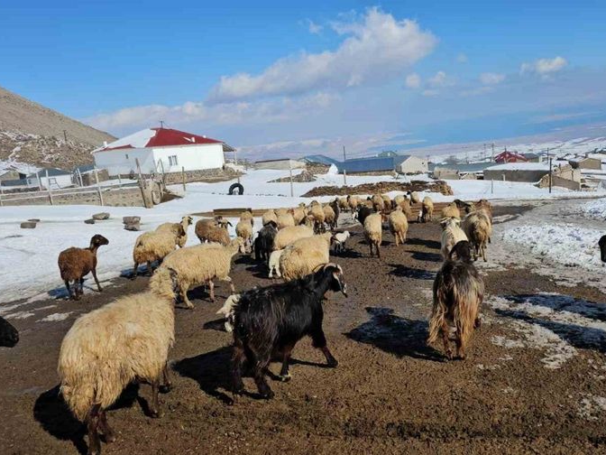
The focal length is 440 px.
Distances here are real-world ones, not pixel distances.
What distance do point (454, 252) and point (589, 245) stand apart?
5918 millimetres

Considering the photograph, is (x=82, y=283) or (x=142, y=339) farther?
(x=82, y=283)

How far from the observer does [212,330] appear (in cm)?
849

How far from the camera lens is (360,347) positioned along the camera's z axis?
7.19m

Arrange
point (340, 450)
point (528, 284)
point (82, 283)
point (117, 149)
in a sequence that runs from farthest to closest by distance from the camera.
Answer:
point (117, 149) → point (82, 283) → point (528, 284) → point (340, 450)

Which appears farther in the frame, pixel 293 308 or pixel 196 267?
pixel 196 267

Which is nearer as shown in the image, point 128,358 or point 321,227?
point 128,358

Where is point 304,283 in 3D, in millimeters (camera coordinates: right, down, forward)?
(30, 846, 6607)

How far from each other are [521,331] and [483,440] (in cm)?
311

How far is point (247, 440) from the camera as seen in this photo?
5087 millimetres

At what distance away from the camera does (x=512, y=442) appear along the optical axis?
14.7 feet

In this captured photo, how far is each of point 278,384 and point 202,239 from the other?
32.7ft

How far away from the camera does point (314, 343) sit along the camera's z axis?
6.56 metres

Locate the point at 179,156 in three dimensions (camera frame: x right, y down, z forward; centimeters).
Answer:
(-1476, -856, 5440)

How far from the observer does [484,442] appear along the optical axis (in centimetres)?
455

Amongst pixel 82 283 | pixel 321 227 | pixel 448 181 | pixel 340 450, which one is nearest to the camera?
pixel 340 450

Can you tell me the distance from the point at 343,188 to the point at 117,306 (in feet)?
102

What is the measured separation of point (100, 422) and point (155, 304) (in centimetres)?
156

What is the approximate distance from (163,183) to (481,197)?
24.8 meters

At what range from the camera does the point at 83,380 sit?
4.91 m

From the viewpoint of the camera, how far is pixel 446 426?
4884 millimetres

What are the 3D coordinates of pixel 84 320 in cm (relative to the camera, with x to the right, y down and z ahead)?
(-257, 109, 540)

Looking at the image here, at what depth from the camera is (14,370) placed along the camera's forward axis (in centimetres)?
773
